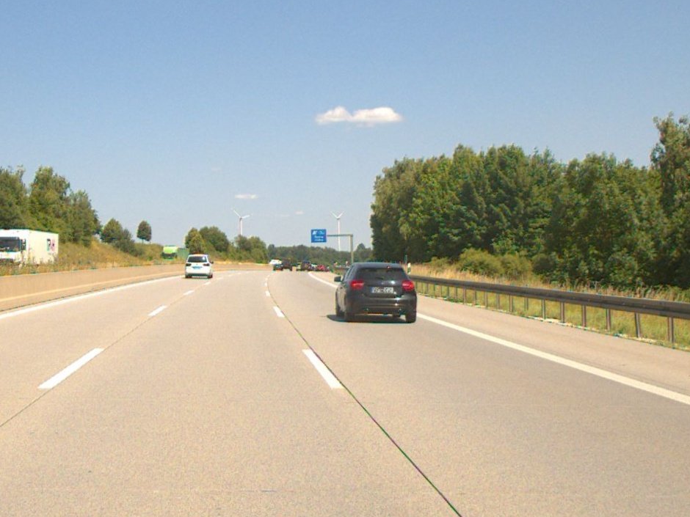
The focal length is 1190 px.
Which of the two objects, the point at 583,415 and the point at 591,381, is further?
the point at 591,381

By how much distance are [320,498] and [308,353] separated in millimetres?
11550

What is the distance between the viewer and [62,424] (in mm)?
10724

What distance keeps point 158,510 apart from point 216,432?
314 cm

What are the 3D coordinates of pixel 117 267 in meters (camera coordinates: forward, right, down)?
(61.67, -11.99, 0.45)

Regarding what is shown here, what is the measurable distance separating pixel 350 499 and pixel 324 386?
21.8 ft

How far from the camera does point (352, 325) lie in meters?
27.1

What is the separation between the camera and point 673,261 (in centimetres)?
6027

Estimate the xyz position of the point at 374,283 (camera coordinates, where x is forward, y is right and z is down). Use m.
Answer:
(27.79, 0.68, 0.55)

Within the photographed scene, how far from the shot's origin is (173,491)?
761 cm

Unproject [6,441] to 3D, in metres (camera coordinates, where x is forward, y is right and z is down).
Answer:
(9.66, -2.80, 1.45)

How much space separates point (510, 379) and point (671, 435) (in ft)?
15.8

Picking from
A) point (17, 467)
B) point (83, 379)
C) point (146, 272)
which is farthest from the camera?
point (146, 272)

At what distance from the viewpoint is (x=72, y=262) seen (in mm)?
49051

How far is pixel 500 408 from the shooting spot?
12.5m

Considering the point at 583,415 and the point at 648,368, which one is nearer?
the point at 583,415

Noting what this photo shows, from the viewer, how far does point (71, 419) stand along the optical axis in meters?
11.0

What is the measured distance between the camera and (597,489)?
818 centimetres

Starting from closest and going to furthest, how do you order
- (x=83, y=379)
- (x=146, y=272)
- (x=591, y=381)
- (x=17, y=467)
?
(x=17, y=467) → (x=83, y=379) → (x=591, y=381) → (x=146, y=272)

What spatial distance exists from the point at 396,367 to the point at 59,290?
27.6 metres

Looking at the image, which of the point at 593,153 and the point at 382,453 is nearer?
the point at 382,453

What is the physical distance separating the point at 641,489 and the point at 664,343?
15157 mm

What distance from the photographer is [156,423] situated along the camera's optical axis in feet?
35.6
